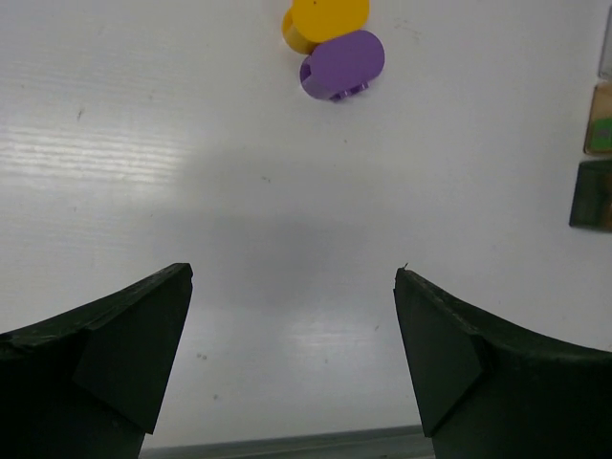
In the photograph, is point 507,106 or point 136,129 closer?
point 136,129

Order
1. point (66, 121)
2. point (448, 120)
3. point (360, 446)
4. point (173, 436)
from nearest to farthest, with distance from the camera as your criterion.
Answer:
point (66, 121)
point (173, 436)
point (448, 120)
point (360, 446)

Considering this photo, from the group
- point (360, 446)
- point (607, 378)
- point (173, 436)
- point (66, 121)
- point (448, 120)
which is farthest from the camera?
point (360, 446)

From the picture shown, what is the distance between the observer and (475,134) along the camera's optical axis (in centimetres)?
36.3

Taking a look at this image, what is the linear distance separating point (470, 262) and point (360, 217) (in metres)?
0.134

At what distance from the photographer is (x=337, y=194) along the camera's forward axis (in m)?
0.332

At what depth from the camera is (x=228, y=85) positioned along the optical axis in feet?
0.963

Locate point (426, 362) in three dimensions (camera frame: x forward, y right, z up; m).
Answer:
(0.109, 0.035, -0.038)

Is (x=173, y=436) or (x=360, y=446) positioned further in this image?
(x=360, y=446)

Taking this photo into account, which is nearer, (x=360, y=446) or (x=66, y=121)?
(x=66, y=121)

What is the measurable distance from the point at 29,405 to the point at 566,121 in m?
0.484

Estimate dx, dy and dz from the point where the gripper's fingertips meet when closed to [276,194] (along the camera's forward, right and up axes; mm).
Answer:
(167, -18, 49)

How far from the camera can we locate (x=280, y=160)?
31.4 cm

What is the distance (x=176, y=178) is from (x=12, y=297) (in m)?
0.147

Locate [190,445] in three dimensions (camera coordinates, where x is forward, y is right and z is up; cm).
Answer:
(33.0, -10.2, -18.8)

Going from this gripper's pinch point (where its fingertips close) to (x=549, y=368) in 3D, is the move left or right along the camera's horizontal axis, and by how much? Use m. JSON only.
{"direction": "right", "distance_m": 0.041}

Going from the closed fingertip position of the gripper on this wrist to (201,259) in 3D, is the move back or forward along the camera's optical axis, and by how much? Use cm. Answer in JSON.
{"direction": "forward", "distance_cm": 15.8}

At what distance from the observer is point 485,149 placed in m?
0.369

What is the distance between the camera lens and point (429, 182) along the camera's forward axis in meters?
0.356

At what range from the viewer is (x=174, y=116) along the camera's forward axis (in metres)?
0.286

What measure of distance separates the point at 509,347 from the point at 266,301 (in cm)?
27.1

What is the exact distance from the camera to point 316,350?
1.145ft

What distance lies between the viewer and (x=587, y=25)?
0.383 meters

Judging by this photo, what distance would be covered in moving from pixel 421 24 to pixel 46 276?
372 millimetres

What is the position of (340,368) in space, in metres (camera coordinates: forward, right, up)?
(0.359, 0.033, -0.130)

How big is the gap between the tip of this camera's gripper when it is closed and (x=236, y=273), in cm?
17.7

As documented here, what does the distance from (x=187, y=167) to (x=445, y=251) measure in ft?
0.832
